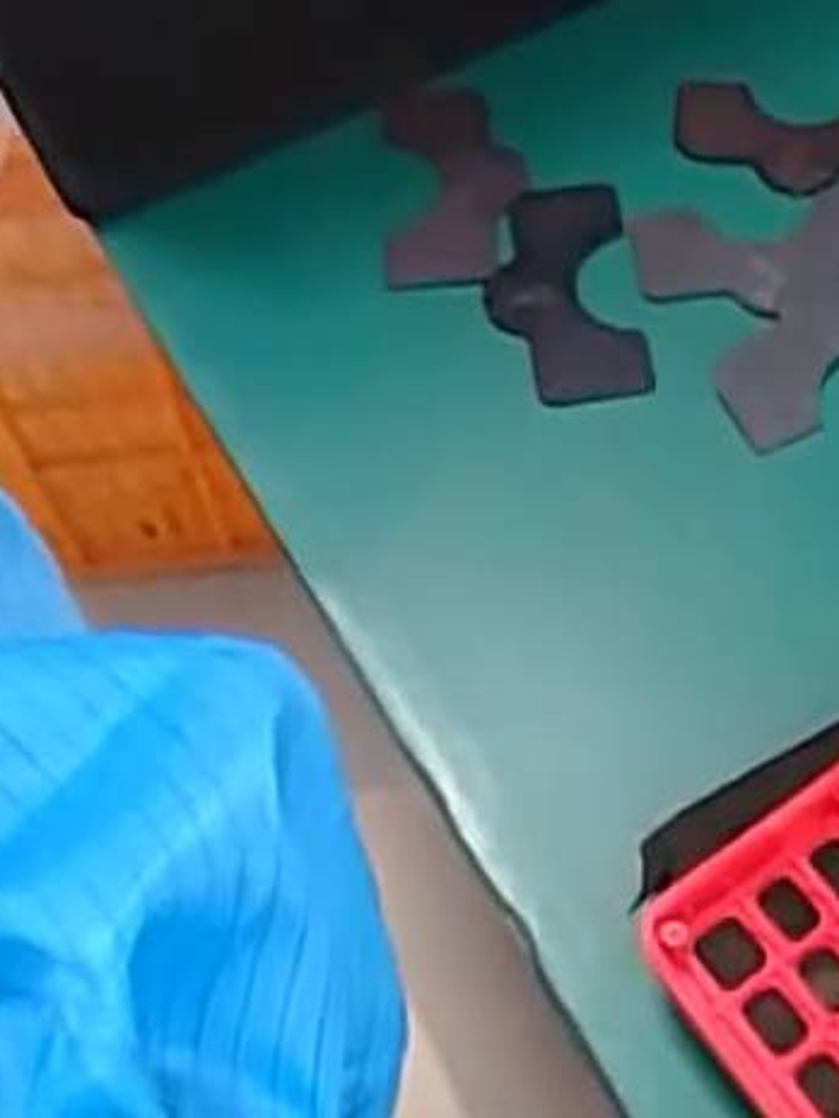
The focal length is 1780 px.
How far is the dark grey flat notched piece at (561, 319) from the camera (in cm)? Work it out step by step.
Edge pixels: (535, 190), (581, 405)
True size ≈ 4.6 cm
Size in the image = sqrt((581 - 535)^2 + (405 - 190)^2) = 220 px
Depth = focal length * true size / size in the image = 1780 * 4.6 / 220 = 37.2 cm
